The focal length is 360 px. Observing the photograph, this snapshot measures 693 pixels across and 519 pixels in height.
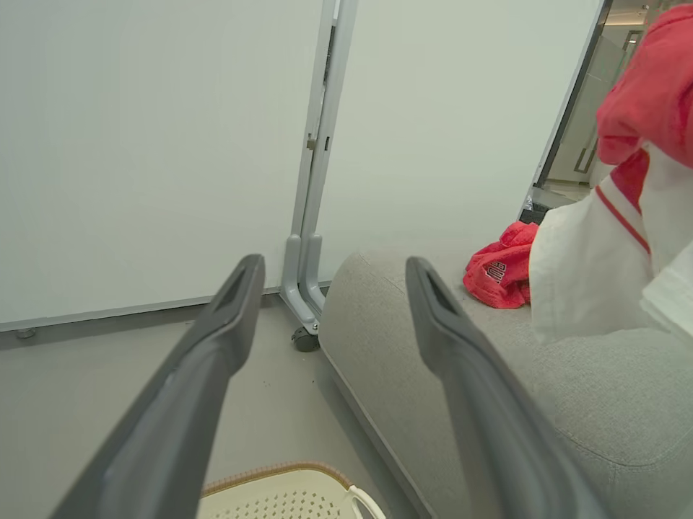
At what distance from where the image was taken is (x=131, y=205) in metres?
0.681

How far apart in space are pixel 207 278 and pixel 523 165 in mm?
1182

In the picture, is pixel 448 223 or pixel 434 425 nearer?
pixel 434 425

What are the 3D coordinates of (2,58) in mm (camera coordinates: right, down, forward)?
(-525, -308, 480)

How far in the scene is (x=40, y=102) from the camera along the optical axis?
532mm

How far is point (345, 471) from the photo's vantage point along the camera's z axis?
0.627 m

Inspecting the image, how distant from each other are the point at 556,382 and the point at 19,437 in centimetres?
79.8

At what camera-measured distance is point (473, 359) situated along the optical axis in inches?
2.88

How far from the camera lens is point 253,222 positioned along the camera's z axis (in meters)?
0.848

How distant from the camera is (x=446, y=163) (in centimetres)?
111.7

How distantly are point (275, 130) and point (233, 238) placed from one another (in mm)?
271

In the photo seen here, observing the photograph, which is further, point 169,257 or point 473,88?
point 473,88

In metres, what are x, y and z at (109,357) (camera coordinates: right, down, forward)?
(-0.503, 0.211, 0.725)

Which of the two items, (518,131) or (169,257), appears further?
(518,131)

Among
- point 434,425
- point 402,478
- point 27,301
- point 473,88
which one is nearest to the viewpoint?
point 434,425

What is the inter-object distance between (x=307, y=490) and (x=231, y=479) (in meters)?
0.112

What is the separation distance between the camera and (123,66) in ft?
1.883

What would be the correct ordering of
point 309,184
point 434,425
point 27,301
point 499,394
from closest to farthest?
point 499,394 < point 434,425 < point 27,301 < point 309,184

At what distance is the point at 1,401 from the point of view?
582mm

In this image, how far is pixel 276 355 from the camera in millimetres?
845

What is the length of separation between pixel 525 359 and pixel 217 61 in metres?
0.712

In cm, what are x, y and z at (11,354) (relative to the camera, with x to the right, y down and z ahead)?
(-68.5, 19.6, 67.2)

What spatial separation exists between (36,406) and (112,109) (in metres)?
0.550
